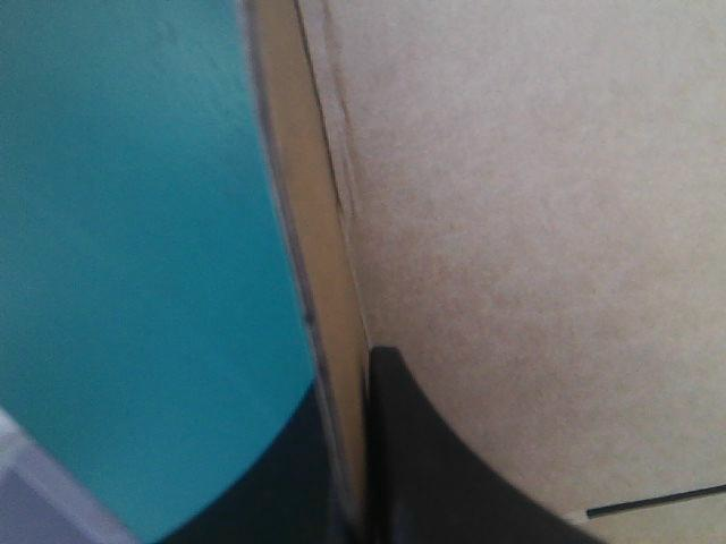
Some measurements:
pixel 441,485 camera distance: 7.0 centimetres.
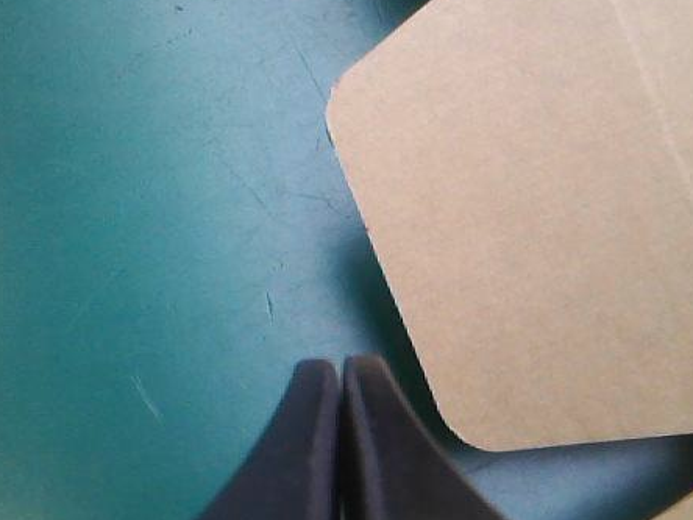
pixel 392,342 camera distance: 28.8 centimetres.
